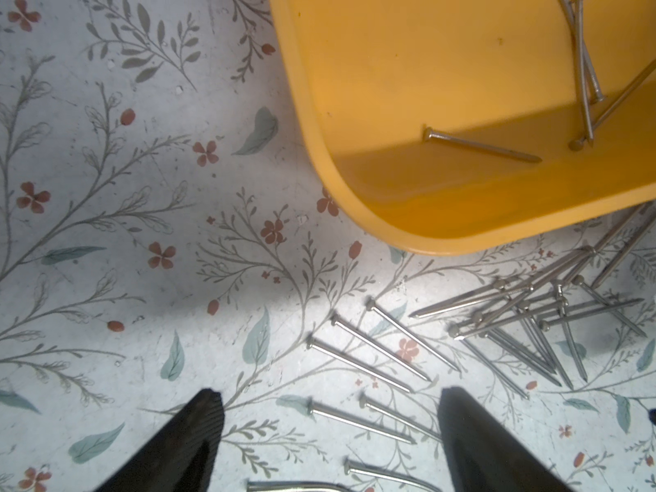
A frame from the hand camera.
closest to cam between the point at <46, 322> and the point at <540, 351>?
the point at <46, 322>

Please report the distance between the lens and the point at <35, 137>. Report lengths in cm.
12.8 centimetres

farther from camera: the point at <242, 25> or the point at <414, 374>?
the point at <414, 374>

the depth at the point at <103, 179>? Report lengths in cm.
13.4 centimetres

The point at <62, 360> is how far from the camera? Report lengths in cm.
14.1 centimetres

